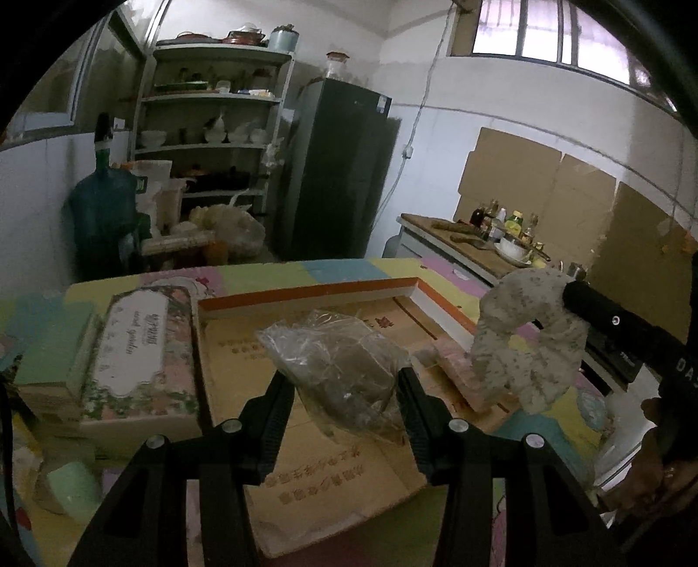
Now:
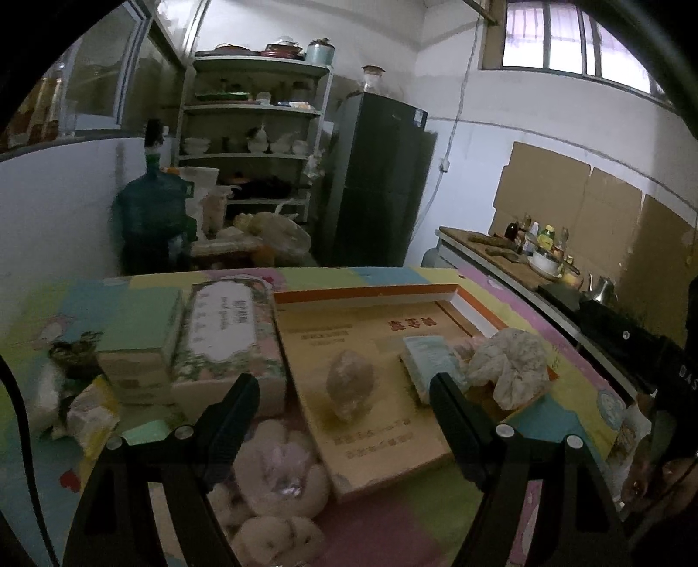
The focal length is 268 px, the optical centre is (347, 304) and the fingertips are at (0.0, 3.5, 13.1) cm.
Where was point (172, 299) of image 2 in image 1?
[85, 318]
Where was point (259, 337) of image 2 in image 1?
[166, 362]
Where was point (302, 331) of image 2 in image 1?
[234, 343]
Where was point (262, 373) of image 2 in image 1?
[166, 410]
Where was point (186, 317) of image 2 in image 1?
[98, 338]
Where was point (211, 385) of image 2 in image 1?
[115, 426]
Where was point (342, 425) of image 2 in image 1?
[275, 461]
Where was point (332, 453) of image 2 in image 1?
[263, 498]
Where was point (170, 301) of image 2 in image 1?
[82, 321]
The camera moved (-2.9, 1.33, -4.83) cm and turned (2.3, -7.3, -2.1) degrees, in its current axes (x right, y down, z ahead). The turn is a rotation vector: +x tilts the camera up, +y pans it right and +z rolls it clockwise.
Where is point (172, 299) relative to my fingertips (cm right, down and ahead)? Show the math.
Same point in image 1: (85, 318)
Lens distortion: too large to triangulate
Depth by eye ≈ 20.1 cm
Right of the camera ≈ -15.5 cm
Down from the camera ≈ -0.4 cm
Offset = (right, down, depth) - fingertips = (-15.5, -0.4, 20.1) - (0.0, 3.5, 13.1) = (-15.5, -3.9, 7.0) cm
If I closed now, would that point be between the fingertips? no
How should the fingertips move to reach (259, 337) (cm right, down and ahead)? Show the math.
Same point in image 1: (166, 362)
Lens distortion: too large to triangulate
Depth by eye ≈ 20.0 cm
Right of the camera ≈ -6.8 cm
Down from the camera ≈ 2.6 cm
Offset = (right, down, depth) - fingertips = (-6.8, 2.6, 20.0) - (0.0, 3.5, 13.1) = (-6.8, -0.9, 6.9) cm
If I closed now, would that point be between the fingertips? no
